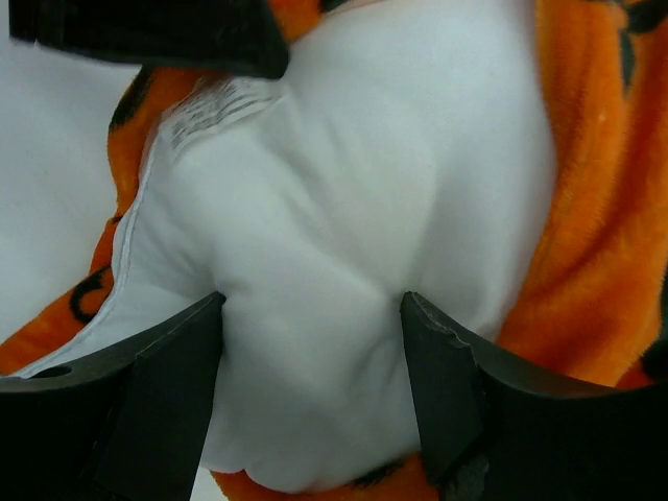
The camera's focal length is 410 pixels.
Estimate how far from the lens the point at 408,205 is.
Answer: 13.6 centimeters
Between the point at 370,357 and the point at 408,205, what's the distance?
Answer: 5.3 centimeters
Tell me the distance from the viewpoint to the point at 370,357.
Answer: 14.0 centimeters
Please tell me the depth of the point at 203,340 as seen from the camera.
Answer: 11.6 centimeters
